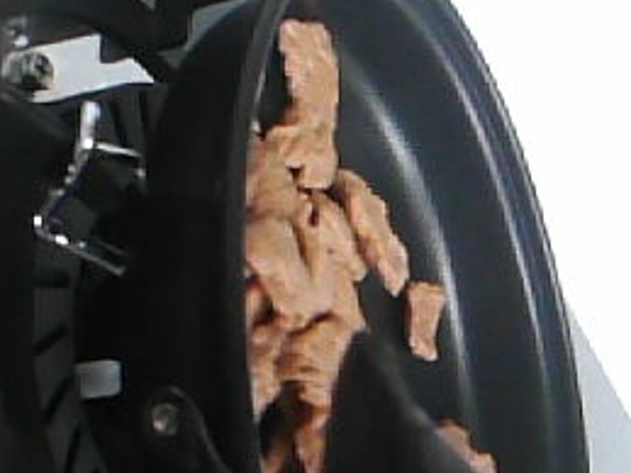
What distance is the surface at [546, 288] from the camera at (cm)? Just the number.
=> 29.8
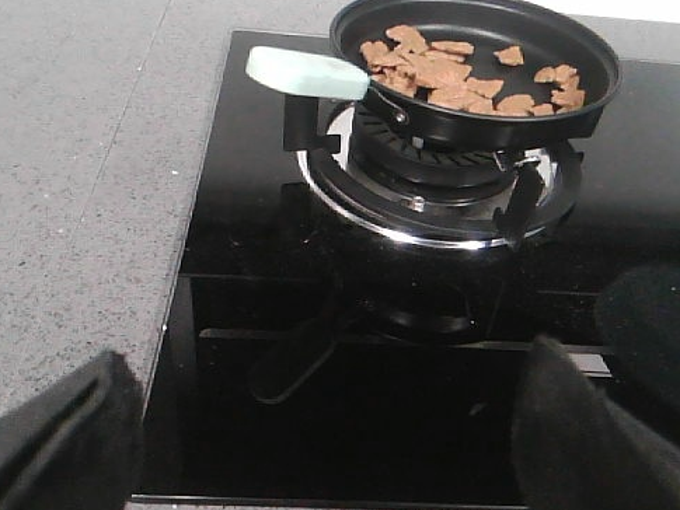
What distance is the surface at [429, 63] from the camera at (cm)? Just the number.
=> 40.6
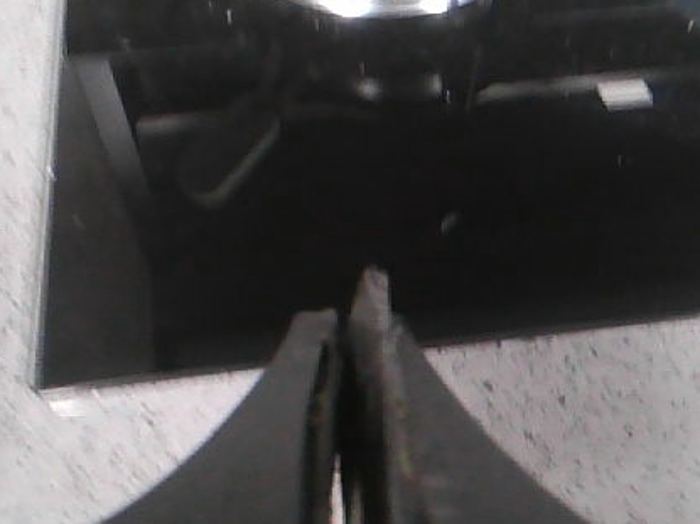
What distance is the surface at [484, 282] from the camera at (cm)? Just the number.
=> 29.6
